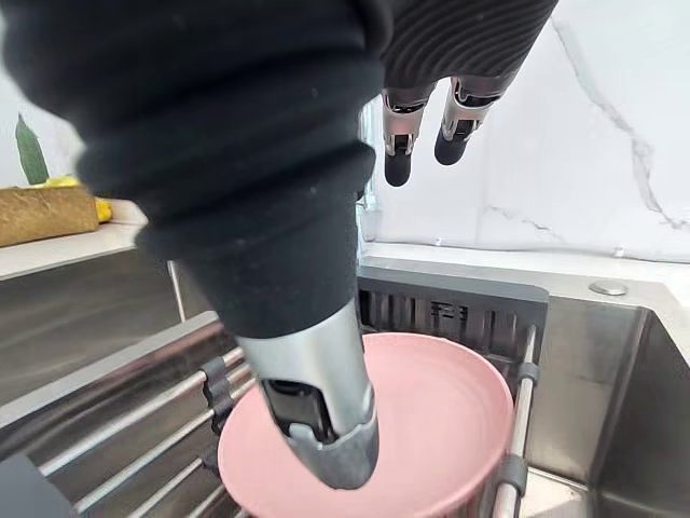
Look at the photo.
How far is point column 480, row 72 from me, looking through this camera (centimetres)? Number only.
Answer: 9.1
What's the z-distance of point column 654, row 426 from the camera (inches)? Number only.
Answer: 8.7
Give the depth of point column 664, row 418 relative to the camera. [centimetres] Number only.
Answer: 21.2
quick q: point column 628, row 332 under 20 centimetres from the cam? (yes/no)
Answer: no
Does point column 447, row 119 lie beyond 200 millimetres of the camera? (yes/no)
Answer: no
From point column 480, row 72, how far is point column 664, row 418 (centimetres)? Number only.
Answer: 26.4
